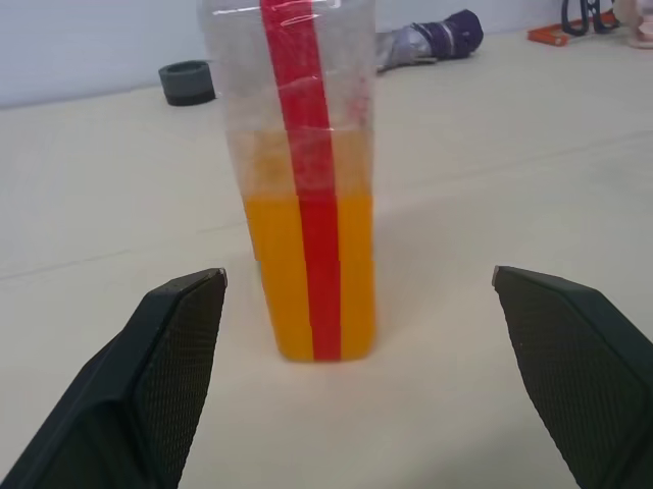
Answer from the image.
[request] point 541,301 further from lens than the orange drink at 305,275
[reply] No
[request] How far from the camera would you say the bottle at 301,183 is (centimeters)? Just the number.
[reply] 12.6
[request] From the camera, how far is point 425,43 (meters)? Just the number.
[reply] 0.490
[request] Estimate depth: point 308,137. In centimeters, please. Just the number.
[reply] 11.9
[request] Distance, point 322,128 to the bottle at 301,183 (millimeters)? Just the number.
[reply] 18
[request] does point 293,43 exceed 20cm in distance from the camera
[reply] No
